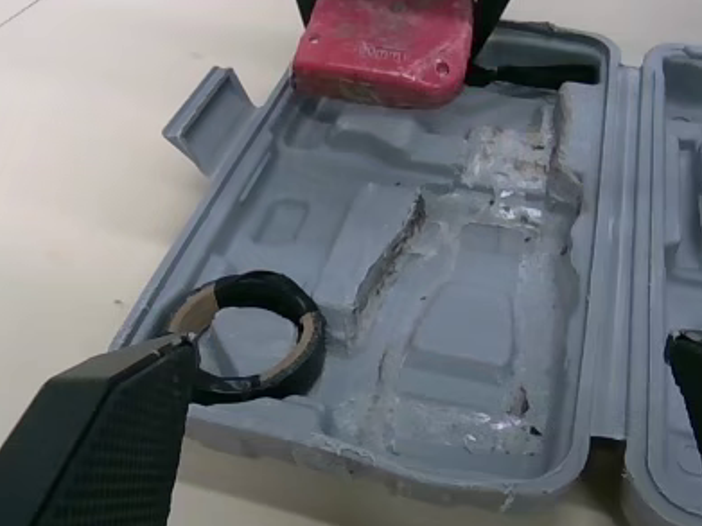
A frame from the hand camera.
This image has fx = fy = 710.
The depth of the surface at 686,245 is 0.213 metres.
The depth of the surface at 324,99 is 0.260 metres.
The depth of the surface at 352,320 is 0.192 metres.
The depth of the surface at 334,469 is 0.156 metres.
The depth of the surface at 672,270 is 0.208 metres.
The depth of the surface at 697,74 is 0.257 metres.
